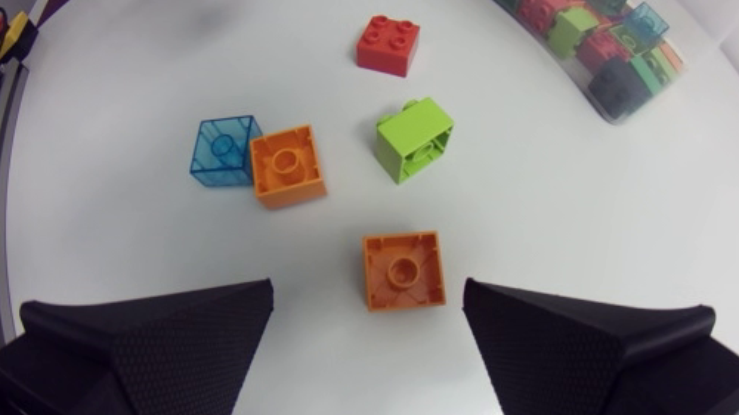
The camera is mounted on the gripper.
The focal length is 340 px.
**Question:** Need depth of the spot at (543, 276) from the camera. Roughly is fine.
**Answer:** 0.15 m.

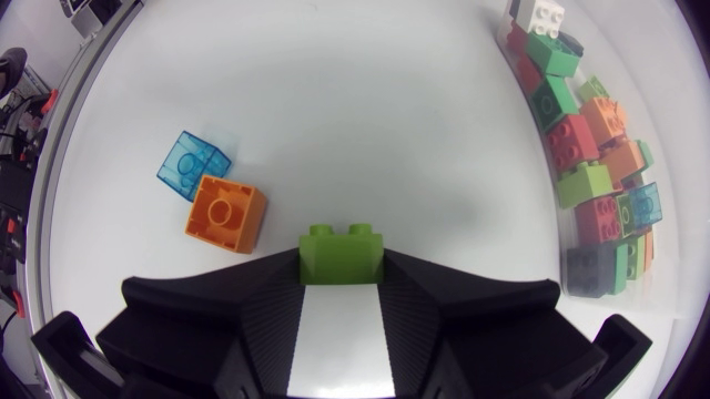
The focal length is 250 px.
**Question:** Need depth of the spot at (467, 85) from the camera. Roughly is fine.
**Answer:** 0.15 m.

